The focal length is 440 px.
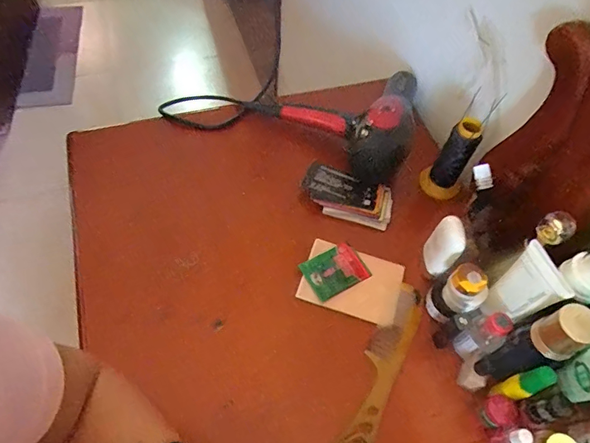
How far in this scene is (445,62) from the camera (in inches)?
42.18

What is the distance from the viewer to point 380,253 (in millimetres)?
596

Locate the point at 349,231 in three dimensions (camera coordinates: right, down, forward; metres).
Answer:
(0.075, 0.013, 0.602)

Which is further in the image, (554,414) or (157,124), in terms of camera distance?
(157,124)

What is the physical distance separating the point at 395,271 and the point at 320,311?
0.367ft

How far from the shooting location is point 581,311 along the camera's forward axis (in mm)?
387

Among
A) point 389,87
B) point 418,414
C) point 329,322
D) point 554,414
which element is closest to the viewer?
point 554,414

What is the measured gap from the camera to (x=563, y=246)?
482mm

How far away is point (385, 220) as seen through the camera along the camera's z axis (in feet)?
1.959

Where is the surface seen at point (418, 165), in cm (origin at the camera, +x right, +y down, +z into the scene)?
(17.5, -7.9, 61.7)

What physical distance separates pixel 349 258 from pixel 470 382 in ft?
0.649

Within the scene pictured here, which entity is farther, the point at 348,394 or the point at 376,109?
the point at 376,109

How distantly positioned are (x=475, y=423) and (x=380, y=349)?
0.124 meters

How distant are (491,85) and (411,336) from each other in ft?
1.105

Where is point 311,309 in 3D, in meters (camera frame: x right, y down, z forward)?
(0.020, 0.108, 0.533)

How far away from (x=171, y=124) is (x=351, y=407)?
0.452 meters

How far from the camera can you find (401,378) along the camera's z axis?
0.490 m

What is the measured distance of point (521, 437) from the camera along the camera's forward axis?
0.416 m

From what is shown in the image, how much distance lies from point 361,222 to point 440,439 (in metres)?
0.275

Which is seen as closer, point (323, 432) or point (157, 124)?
point (323, 432)

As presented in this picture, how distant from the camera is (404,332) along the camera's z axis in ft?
1.695

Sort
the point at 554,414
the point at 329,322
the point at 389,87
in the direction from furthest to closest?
the point at 389,87
the point at 329,322
the point at 554,414

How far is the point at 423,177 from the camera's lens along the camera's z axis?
2.043 ft
